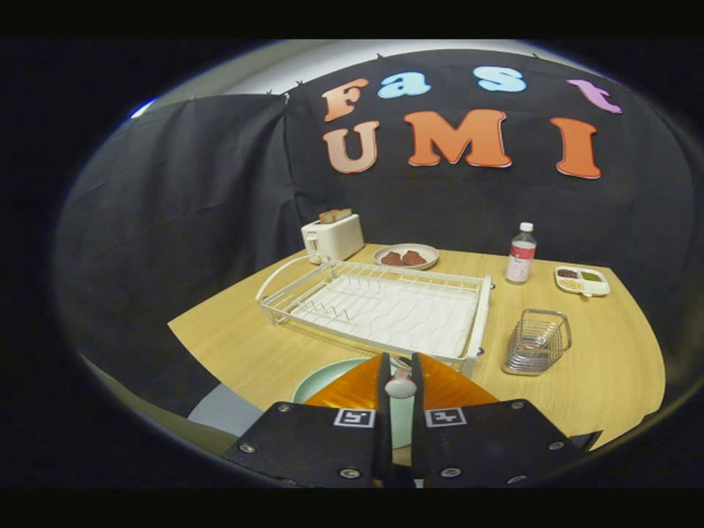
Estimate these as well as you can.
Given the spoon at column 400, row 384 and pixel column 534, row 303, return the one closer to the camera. The nearer one is the spoon at column 400, row 384.
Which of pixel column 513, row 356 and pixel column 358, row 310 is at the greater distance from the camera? Pixel column 358, row 310 is farther.
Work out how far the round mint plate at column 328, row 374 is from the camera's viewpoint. The camera is 28 cm from the round mint plate at column 328, row 374.
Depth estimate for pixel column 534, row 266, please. Somewhere near 43 cm.
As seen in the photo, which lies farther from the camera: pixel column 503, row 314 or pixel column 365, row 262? Pixel column 365, row 262, it's more distant.
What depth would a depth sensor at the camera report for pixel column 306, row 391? That's 25 cm.
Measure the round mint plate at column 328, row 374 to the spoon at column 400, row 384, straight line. About 23 cm, straight-line.
